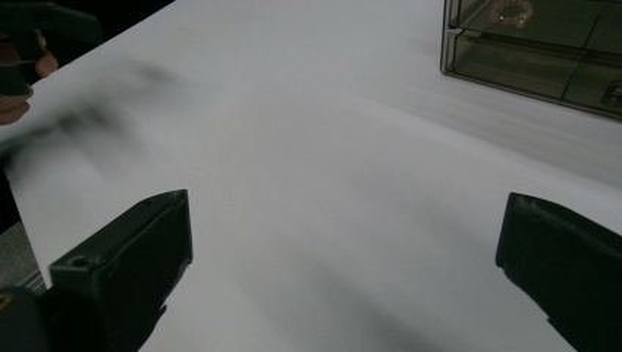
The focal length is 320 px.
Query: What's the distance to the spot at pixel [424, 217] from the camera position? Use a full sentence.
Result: The estimated depth of the spot at pixel [424, 217] from the camera is 0.179 meters.
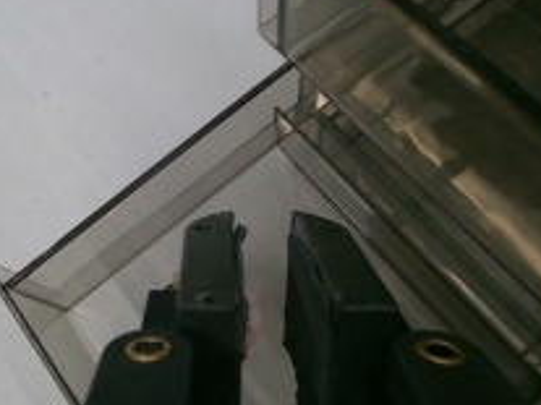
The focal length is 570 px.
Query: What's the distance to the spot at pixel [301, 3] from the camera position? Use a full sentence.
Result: The estimated depth of the spot at pixel [301, 3] from the camera is 0.087 meters.
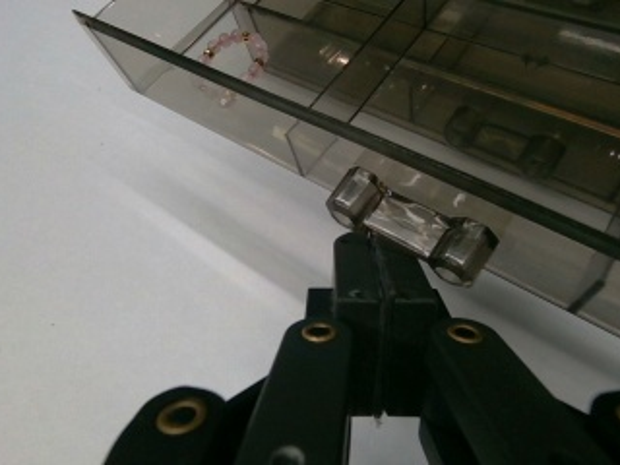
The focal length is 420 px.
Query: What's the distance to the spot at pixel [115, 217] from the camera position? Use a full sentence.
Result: The estimated depth of the spot at pixel [115, 217] from the camera is 0.177 meters.
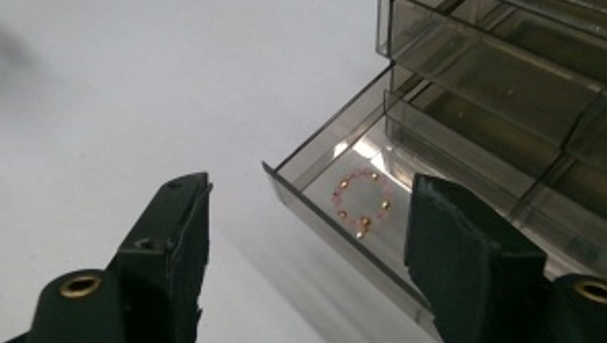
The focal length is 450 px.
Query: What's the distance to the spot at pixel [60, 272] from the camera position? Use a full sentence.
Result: The estimated depth of the spot at pixel [60, 272] from the camera is 0.227 meters.
